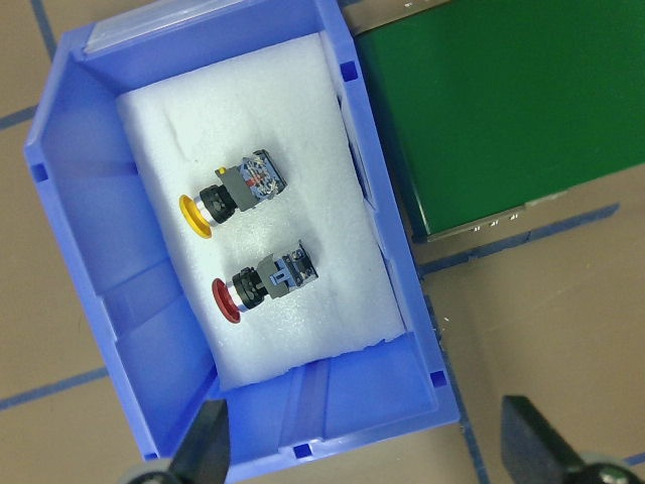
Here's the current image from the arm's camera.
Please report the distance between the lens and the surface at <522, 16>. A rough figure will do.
31 cm
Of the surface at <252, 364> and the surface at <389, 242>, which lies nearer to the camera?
the surface at <389, 242>
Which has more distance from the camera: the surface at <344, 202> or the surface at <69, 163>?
the surface at <344, 202>
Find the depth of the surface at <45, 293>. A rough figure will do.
43 cm
